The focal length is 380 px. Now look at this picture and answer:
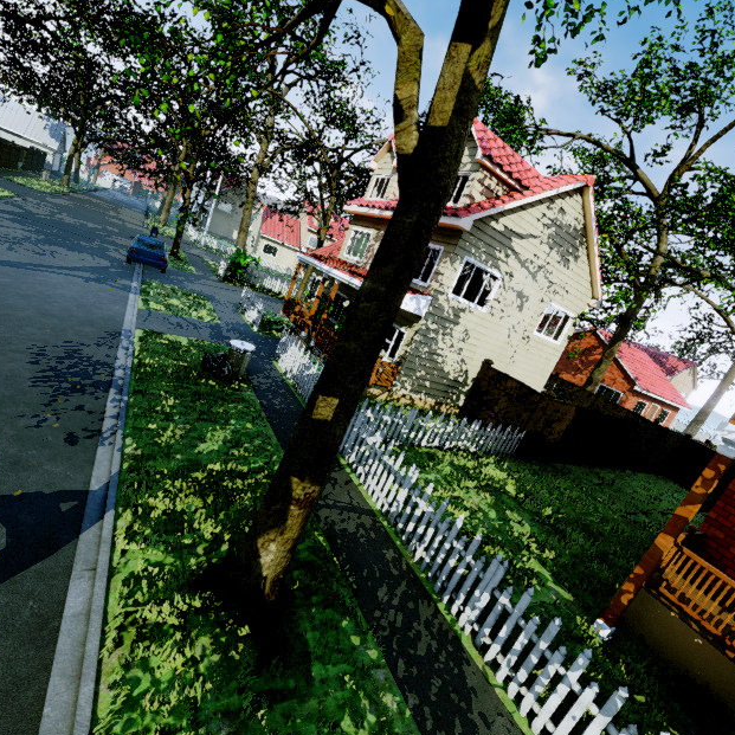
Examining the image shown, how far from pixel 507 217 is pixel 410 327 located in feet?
15.6

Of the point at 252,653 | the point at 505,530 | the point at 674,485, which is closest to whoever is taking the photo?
the point at 252,653

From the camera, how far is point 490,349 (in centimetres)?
1464

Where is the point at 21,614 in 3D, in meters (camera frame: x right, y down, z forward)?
(-3.18, 2.27, 3.43)

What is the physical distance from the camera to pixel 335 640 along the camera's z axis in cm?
428

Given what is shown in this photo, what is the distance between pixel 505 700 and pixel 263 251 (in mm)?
49814

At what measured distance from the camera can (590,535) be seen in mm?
9138

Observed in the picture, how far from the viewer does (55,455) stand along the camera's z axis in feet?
17.6

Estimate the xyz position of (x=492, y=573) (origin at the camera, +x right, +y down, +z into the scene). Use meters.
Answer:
(1.64, 2.69, 4.93)

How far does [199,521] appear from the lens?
5196 millimetres

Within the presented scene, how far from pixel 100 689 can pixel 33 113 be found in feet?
232

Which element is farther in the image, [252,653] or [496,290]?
[496,290]

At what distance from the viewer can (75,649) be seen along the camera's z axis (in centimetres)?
336

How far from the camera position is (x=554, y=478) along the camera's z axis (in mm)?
12509

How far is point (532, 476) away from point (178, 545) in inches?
391

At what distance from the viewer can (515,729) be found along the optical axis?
411 cm

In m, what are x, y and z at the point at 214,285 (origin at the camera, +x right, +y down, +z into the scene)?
(-8.63, -4.61, 21.39)

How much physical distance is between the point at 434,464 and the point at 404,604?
4812 mm

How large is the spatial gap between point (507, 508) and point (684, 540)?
321 centimetres

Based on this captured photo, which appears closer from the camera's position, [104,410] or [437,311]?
[104,410]

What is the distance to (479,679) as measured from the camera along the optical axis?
14.8ft

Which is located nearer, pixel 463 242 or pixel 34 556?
pixel 34 556

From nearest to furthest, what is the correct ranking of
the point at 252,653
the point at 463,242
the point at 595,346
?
the point at 252,653
the point at 463,242
the point at 595,346
